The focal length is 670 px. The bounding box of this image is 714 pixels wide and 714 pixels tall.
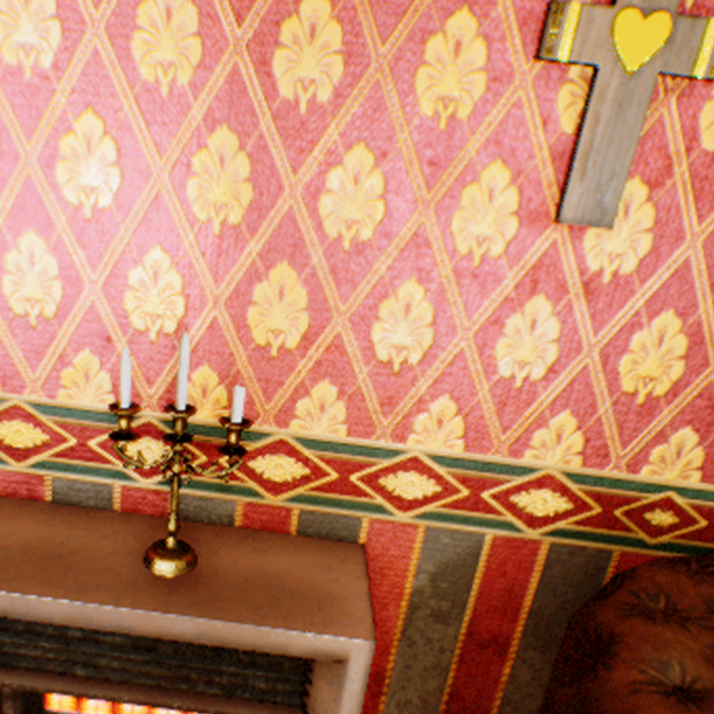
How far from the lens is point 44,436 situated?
1974 mm

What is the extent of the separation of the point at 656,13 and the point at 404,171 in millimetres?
650

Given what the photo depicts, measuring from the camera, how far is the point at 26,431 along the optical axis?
1968 mm

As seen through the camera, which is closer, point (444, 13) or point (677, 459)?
point (444, 13)

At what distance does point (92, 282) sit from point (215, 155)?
1.62ft

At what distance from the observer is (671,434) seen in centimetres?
209

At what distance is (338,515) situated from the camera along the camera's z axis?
2096 millimetres

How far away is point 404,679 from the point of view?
2.27 meters

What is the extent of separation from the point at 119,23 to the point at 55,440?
1.16 meters

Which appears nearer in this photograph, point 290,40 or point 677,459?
point 290,40

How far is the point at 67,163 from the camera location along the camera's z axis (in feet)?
5.92

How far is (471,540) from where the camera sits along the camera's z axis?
2.14 m

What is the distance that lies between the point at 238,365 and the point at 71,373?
1.67 ft

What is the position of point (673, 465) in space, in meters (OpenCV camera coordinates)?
(0.94, 0.34, 2.12)

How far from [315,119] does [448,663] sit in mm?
1781

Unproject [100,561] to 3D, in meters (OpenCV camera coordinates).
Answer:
(-0.73, 0.58, 1.75)

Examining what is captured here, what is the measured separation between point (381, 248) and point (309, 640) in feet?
3.50

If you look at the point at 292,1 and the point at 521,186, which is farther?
the point at 521,186

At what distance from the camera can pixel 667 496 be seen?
214 cm

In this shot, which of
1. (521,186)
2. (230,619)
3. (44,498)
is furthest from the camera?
(44,498)

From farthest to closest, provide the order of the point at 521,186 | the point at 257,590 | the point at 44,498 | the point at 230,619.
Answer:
1. the point at 44,498
2. the point at 521,186
3. the point at 257,590
4. the point at 230,619

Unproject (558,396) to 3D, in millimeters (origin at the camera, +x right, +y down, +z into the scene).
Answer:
(578, 131, 2045)

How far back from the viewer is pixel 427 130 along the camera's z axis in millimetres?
1851
